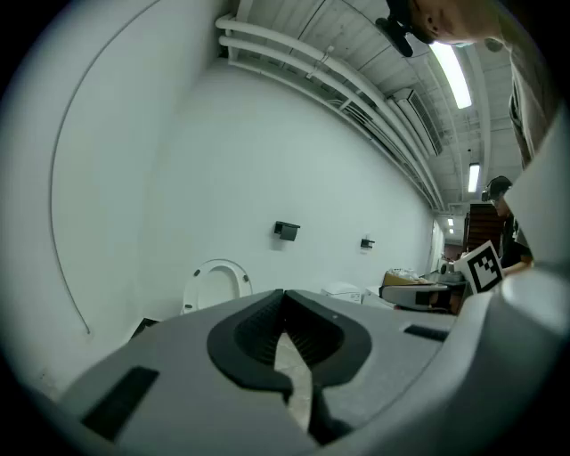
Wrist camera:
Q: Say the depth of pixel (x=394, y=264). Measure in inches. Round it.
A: 78 inches.
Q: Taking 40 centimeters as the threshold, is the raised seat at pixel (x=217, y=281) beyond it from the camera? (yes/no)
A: Yes.
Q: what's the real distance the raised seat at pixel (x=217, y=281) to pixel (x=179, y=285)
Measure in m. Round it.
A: 0.50 meters.
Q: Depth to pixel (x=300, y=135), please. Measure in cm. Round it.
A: 119 centimeters.
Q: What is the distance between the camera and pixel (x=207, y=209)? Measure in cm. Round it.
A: 92 centimeters.
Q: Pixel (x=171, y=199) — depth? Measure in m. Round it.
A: 0.81 meters.
